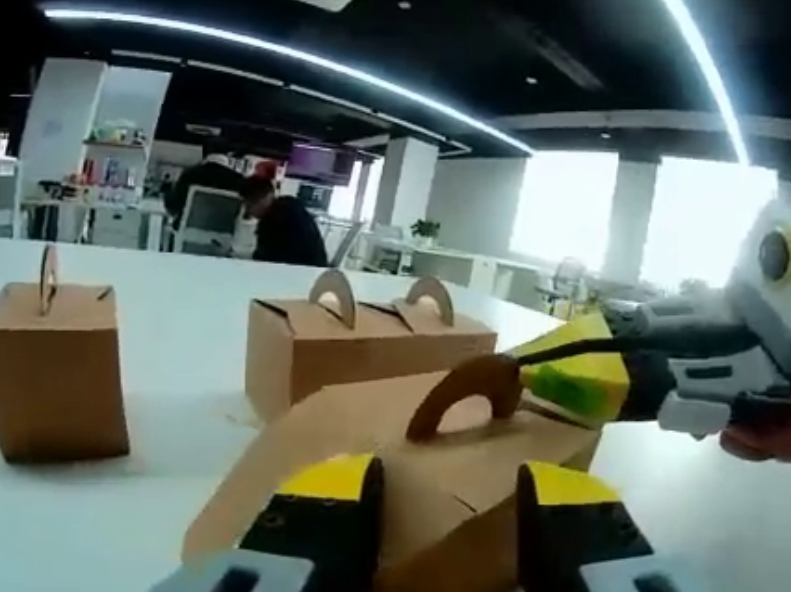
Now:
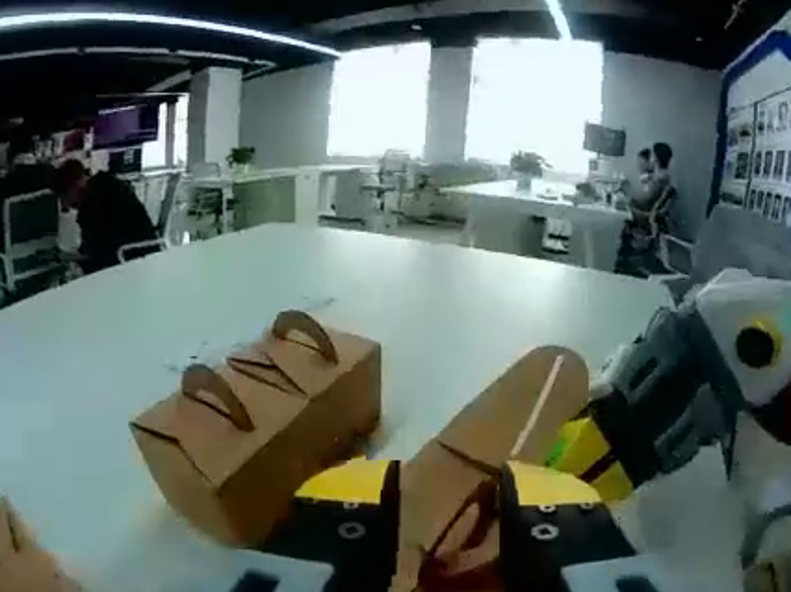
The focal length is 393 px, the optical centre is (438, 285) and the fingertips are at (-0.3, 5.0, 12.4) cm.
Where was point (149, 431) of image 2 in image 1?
[265, 305]
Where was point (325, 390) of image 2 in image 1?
[431, 335]
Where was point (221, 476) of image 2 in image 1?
[307, 336]
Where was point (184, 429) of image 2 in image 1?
[296, 312]
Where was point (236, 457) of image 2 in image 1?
[328, 334]
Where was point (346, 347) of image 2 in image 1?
[464, 323]
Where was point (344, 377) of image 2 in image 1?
[452, 336]
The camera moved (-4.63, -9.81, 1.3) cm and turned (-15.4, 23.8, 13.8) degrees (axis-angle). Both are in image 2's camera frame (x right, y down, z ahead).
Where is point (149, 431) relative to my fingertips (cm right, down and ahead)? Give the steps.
Same point in image 1: (265, 305)
Lens distortion: too large to triangulate
Depth ≈ 18.6 cm
Right of the camera ≈ -18.4 cm
Down from the camera ≈ 9.3 cm
From the fingertips = (right, down, depth) - fingertips = (-18.4, 9.3, 18.6) - (-0.3, 5.0, 12.4) = (-18.1, 4.3, 6.2) cm
Would closing now pinch that exact spot? no
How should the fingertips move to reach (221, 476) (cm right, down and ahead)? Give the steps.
Same point in image 1: (307, 336)
Lens distortion: too large to triangulate
Depth ≈ 17.0 cm
Right of the camera ≈ -11.7 cm
Down from the camera ≈ 10.3 cm
From the fingertips = (right, down, depth) - fingertips = (-11.7, 10.3, 17.0) - (-0.3, 5.0, 12.4) = (-11.4, 5.3, 4.6) cm
Would closing now pinch that exact spot? no
